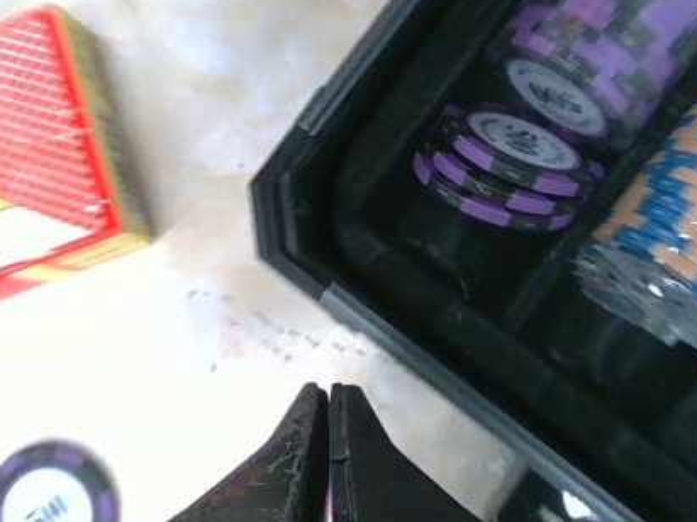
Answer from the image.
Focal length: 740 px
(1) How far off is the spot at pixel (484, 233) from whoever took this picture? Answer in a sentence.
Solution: The distance between the lens and the spot at pixel (484, 233) is 0.162 meters.
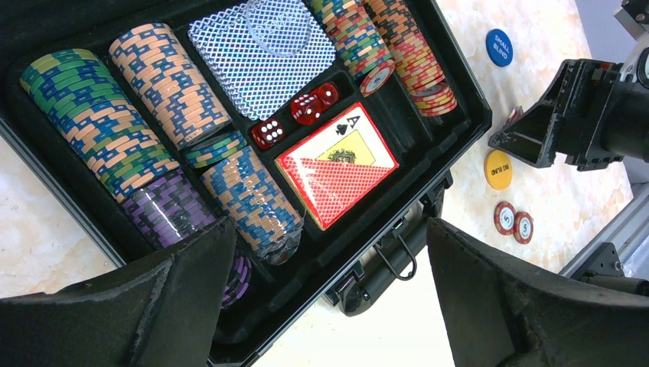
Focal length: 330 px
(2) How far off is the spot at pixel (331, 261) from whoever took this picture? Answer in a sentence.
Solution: The distance between the lens and the spot at pixel (331, 261) is 0.236 meters.
